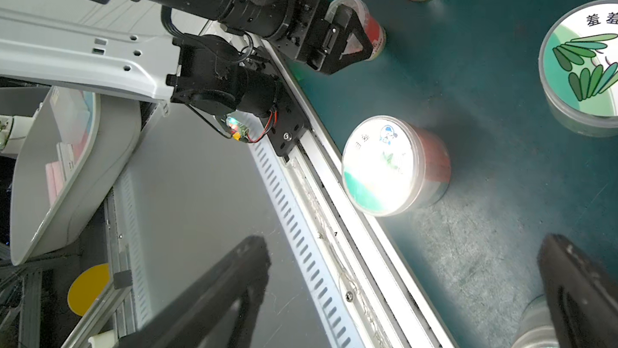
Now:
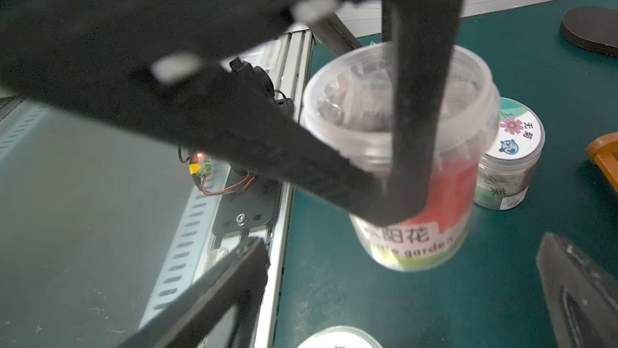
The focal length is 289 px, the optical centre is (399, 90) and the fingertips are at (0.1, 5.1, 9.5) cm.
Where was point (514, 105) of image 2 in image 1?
out of view
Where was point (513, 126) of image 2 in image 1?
out of view
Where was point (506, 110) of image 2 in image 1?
out of view
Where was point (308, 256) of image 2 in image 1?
[341, 119]
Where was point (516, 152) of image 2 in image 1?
out of view
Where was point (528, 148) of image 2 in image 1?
out of view
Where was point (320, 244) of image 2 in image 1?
[344, 107]
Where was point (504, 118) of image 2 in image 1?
out of view
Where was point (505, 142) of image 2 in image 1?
out of view
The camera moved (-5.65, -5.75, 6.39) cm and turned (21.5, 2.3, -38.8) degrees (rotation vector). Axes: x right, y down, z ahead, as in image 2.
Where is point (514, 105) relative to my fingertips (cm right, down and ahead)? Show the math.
Same point in image 1: out of view, so can't triangulate
Estimated depth ≈ 32.6 cm
Right of the camera ≈ 13.0 cm
Down from the camera ≈ 1.5 cm
From the fingertips = (right, down, depth) − fingertips = (13.0, 1.5, 32.6) − (0.1, 5.1, 9.5) = (12.9, -3.6, 23.1) cm
Would closing now pinch that exact spot? no
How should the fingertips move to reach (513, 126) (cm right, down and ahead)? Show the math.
Same point in image 1: out of view, so can't triangulate
Estimated depth ≈ 30.3 cm
Right of the camera ≈ 12.0 cm
Down from the camera ≈ 3.5 cm
From the fingertips = (right, down, depth) − fingertips = (12.0, 3.5, 30.3) − (0.1, 5.1, 9.5) = (11.9, -1.6, 20.8) cm
Would closing now pinch that exact spot? no
